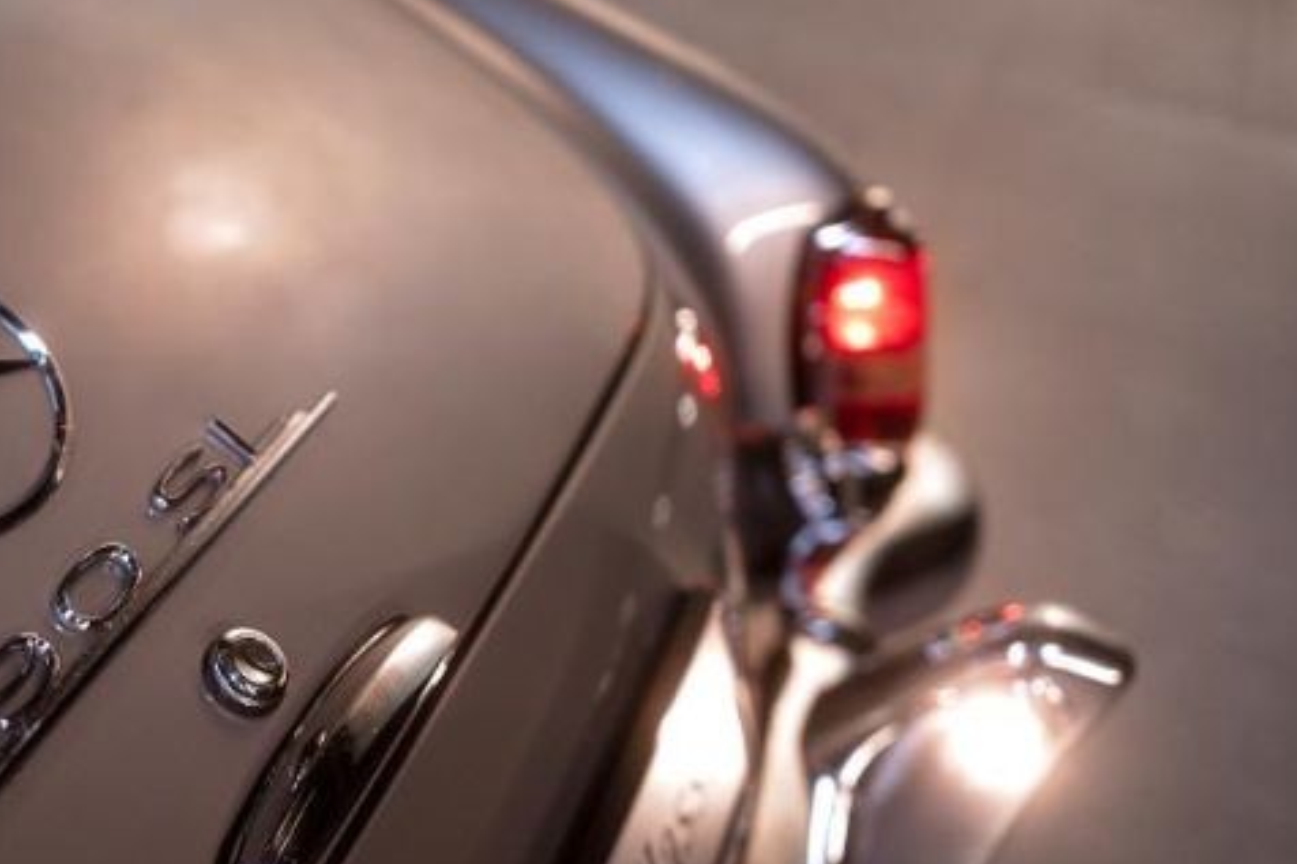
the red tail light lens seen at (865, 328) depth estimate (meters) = 1.117
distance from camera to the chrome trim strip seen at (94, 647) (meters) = 0.772
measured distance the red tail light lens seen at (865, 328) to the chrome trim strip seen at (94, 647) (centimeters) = 46.8
